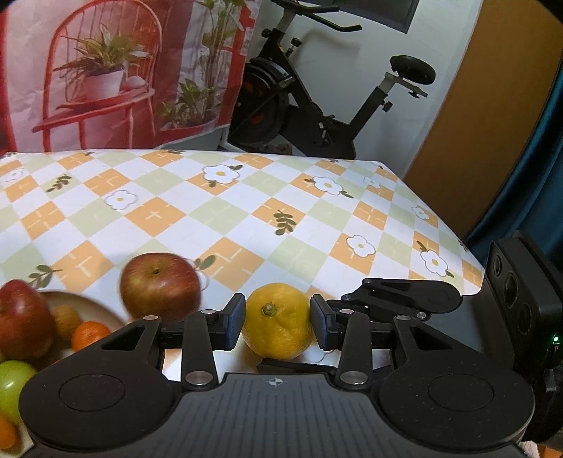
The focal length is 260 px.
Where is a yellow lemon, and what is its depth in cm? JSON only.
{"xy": [276, 329], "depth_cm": 15.1}
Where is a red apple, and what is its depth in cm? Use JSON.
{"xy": [157, 283], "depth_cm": 16.5}
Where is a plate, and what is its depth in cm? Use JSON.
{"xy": [90, 310], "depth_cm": 16.2}
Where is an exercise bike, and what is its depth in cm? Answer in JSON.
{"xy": [264, 113], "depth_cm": 124.1}
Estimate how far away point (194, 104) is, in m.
0.963
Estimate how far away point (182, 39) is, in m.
0.692
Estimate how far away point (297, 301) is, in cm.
16.0
